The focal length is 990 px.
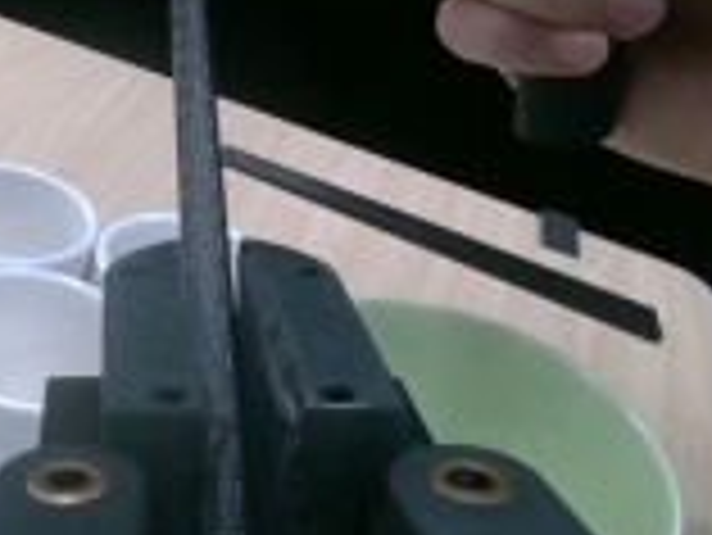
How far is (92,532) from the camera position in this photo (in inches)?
2.43

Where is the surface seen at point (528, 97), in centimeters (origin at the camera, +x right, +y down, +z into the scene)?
(3.9, -4.1, 25.2)

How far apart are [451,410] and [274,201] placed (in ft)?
0.774

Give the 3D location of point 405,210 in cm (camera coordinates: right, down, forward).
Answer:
(2.4, -3.1, 55.6)

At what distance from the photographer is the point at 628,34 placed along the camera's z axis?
233mm

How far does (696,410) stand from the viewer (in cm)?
48.0

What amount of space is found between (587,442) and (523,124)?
0.301 ft

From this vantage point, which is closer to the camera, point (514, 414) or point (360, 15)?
point (514, 414)

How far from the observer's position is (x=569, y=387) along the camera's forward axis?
0.295 m

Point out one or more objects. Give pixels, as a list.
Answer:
- chopstick (197,61)

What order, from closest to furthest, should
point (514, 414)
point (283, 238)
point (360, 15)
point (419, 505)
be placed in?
point (419, 505), point (514, 414), point (283, 238), point (360, 15)

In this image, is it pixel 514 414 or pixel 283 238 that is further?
pixel 283 238

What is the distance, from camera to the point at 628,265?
58.9cm

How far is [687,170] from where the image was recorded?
0.260 m

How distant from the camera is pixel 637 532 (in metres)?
0.262

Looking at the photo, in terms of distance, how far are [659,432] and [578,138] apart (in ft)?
0.778

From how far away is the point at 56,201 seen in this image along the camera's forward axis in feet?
1.086

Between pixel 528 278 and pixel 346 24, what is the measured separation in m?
0.634
